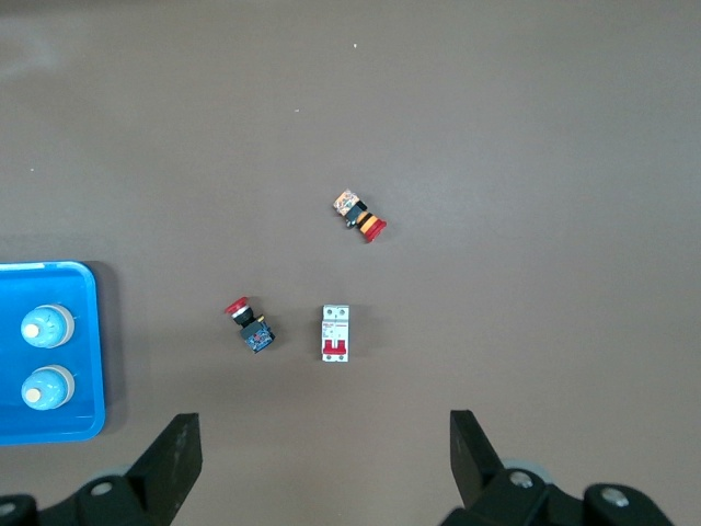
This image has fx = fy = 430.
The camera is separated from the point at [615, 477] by 64.5 cm.
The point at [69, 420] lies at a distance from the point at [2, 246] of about 28.0 cm.
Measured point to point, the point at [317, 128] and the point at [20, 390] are 59.9 cm apart.
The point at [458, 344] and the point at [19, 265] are 64.6 cm apart.
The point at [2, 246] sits 62.9 cm from the camera.
